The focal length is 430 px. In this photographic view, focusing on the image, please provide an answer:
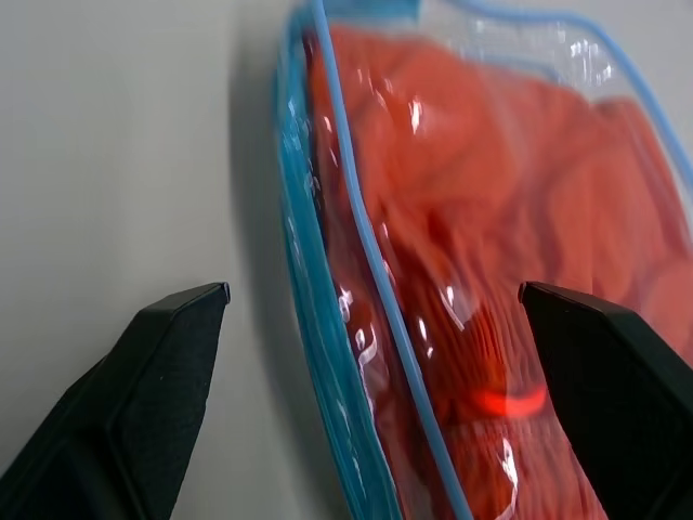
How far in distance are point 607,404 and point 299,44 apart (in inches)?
4.61

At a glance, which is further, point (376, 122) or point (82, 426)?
point (376, 122)

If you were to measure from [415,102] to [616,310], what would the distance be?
0.08 m

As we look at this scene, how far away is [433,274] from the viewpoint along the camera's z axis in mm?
106

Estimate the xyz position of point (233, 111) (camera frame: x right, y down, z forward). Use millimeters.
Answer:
(-38, -53, 152)

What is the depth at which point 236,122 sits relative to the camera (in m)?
0.15

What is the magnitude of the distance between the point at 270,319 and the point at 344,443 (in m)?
0.04

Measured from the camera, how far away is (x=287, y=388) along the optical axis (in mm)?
116

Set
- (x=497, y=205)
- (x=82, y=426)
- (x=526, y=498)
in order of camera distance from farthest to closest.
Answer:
(x=497, y=205) > (x=526, y=498) > (x=82, y=426)

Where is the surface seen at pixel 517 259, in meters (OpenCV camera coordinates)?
(0.050, 0.000, 0.122)

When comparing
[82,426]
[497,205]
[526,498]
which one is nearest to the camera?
[82,426]

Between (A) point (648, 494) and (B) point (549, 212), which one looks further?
(B) point (549, 212)

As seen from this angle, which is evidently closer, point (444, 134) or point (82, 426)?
point (82, 426)

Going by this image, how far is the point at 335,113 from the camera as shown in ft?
0.38

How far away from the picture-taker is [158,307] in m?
0.08

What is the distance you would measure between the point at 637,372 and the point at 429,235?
0.06 m

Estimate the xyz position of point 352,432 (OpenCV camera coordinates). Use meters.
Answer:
(0.003, 0.040, 0.098)

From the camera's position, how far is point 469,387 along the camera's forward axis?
98 millimetres

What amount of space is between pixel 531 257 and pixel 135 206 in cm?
11.6

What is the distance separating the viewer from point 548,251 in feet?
0.42

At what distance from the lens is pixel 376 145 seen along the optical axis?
0.364ft

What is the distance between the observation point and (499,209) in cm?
12.6

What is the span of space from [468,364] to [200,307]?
62mm
